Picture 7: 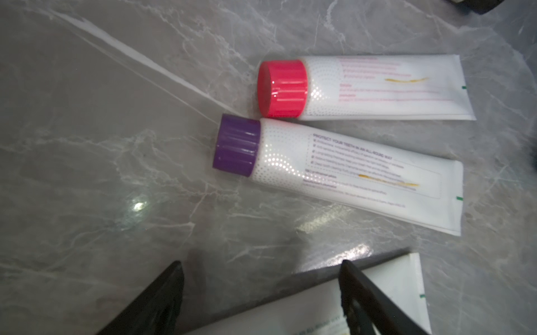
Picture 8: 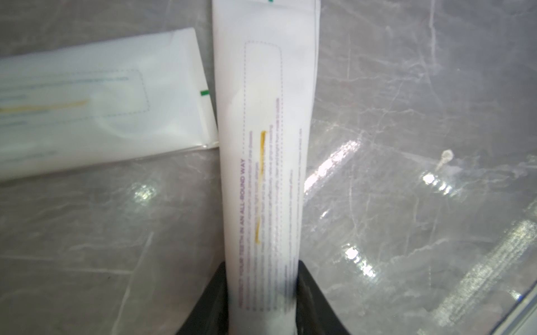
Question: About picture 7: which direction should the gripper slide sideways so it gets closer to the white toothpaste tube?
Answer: Right.

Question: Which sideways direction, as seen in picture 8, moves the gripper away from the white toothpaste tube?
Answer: Right.

